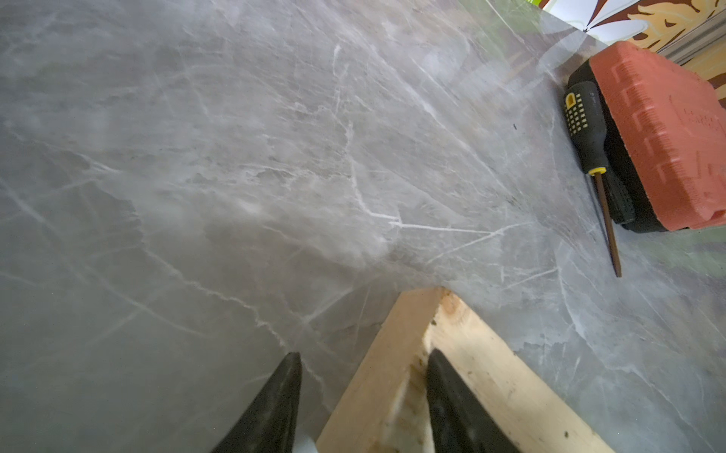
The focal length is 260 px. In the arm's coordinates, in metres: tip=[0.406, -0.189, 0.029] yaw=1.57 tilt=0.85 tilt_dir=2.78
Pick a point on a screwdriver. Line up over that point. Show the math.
Screwdriver: at (583, 109)
Where the gripper would land: (337, 355)
Gap right in the picture ≈ 0.256 m
Gap up in the picture ≈ 0.205 m
Picture right, in the arm's axes = (cos(yaw), sin(yaw)) = (cos(1.57), sin(1.57)) = (0.001, 1.000)
Picture up, in the arm's axes = (-sin(yaw), cos(yaw)) = (-1.000, 0.001)
Move = gap right × picture right + gap up × picture up = 0.256 × (0.001, 1.000) + 0.205 × (-1.000, 0.001) = (-0.205, 0.256) m
Target = tip + move = (0.406, -0.189) + (-0.205, 0.256) = (0.201, 0.067) m
Length of the move = √((-0.205)² + 0.256²) = 0.328 m
Already lined up (within 0.02 m)? 0.328 ≥ 0.02, so no
